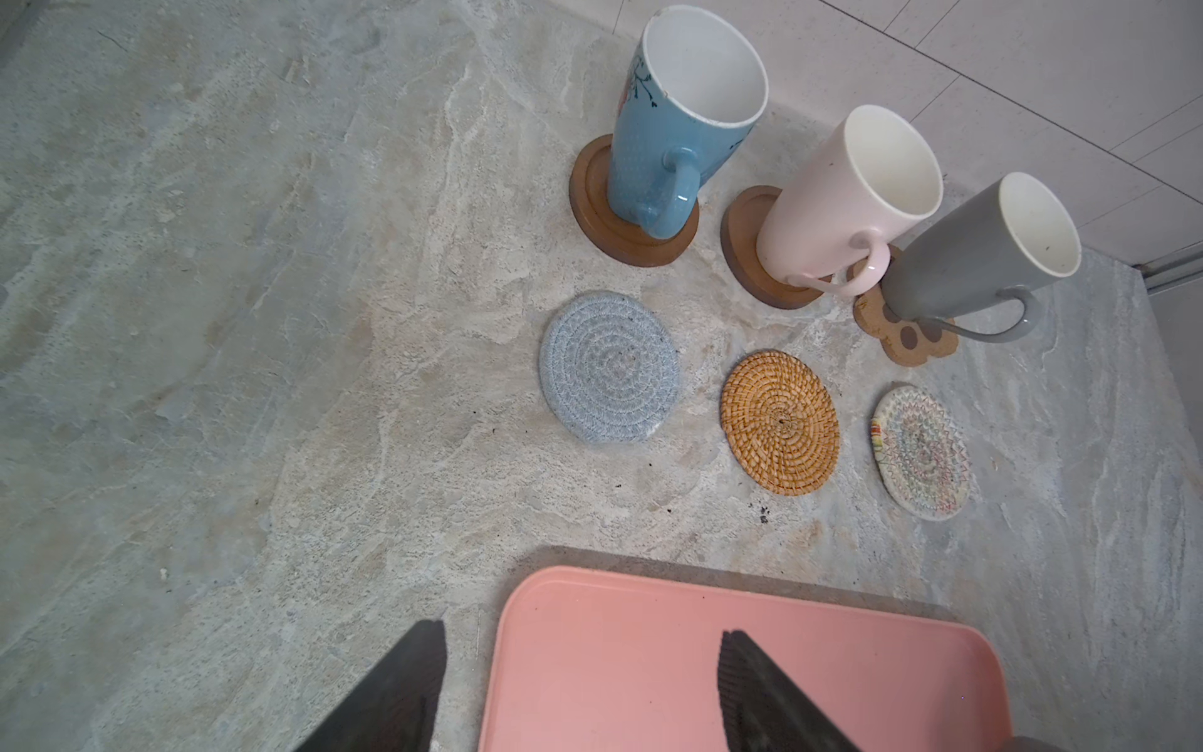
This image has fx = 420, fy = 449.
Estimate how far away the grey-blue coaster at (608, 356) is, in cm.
29.3
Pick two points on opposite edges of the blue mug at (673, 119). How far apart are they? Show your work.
Physical size ≈ 7.2 cm
Edges: (625, 87), (728, 156)
Size in pixels = √((728 − 625)² + (156 − 87)²) = 124 px
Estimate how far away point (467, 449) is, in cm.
26.4
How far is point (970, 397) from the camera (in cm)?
40.6
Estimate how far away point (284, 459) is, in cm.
23.6
